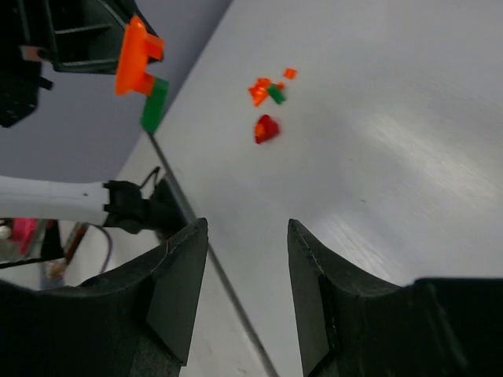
| the small green lego at (152, 114) forward separation from fingertips along the gripper's pointing direction | 9.2 cm. |
| the small green lego at (152, 114) sideways correction | Left 6.8 cm. |
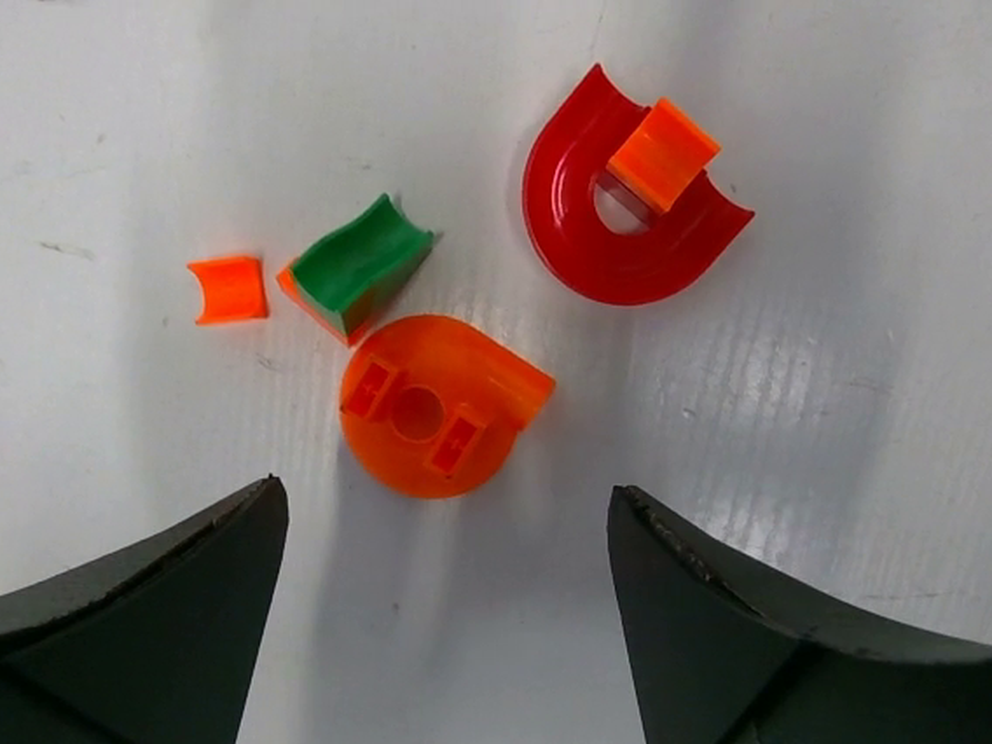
| the orange lego at (668, 151) forward separation from fingertips along the gripper's pointing direction | 4.9 cm. |
| the orange lego at (668, 151) sideways correction | Right 4.5 cm. |
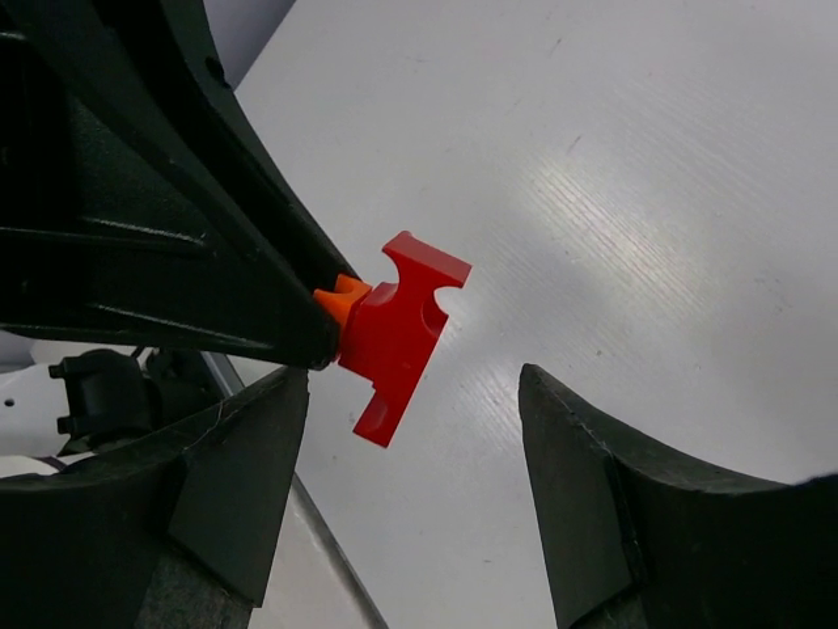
| the red lego sideways correction | Left 0.3 cm. |
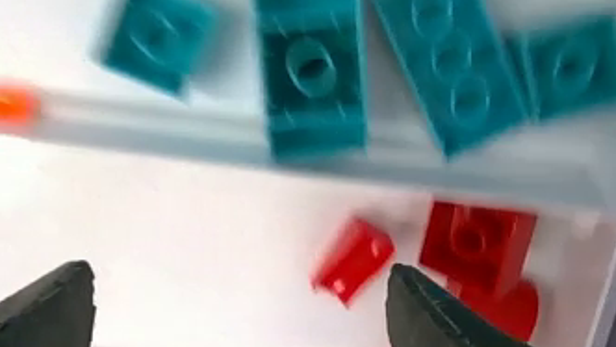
| the orange curved plastic lego at (2, 104) sideways correction | Left 8.6 cm. |
